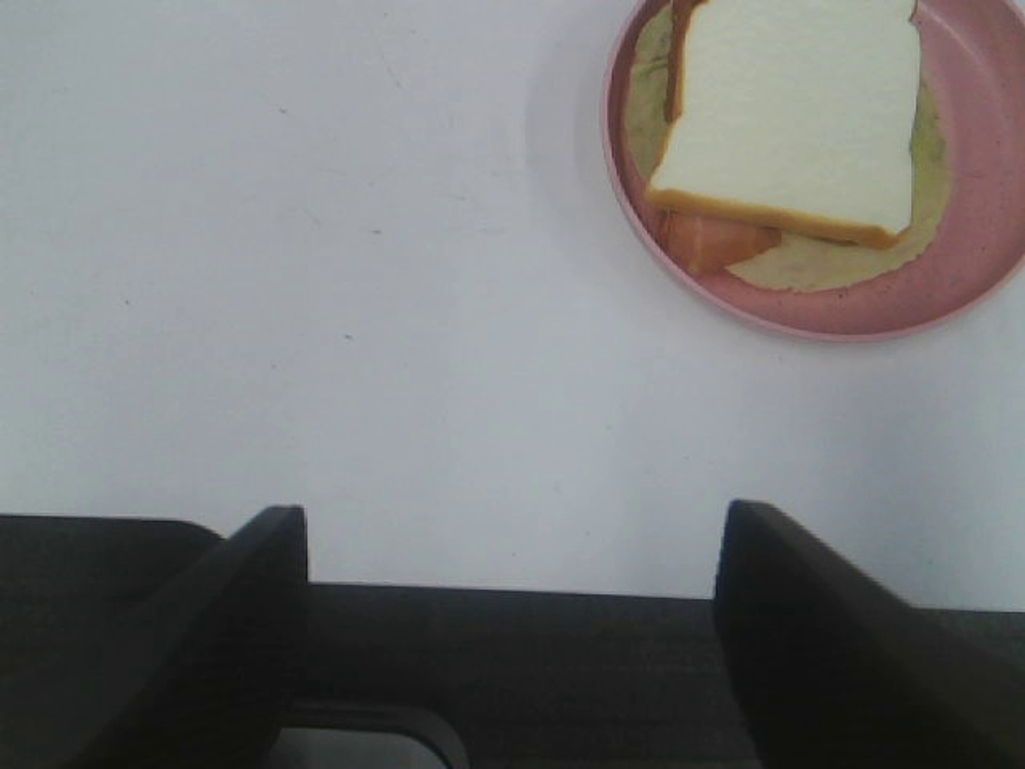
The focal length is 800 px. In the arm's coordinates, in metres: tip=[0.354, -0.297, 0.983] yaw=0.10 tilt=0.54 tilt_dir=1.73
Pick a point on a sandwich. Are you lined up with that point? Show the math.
Sandwich: pixel (793, 120)
Going straight down, the gripper lands at: (521, 522)
Error right in the image ≈ 0.116 m
Error up in the image ≈ 0.168 m
Image right, in the arm's axes = (cos(yaw), sin(yaw)) = (cos(0.10), sin(0.10)) = (0.995, 0.100)
Image up, in the arm's axes = (-sin(yaw), cos(yaw)) = (-0.100, 0.995)
Move = error right * image right + error up * image up = 0.116 * (0.995, 0.100) + 0.168 * (-0.100, 0.995) = (0.099, 0.179) m
Target = tip + move = (0.354, -0.297) + (0.099, 0.179) = (0.453, -0.118) m
Distance to move = sqrt(0.099^2 + 0.179^2) = 0.205 m
Lined up (within 0.02 m)? 0.205 >= 0.02, so no
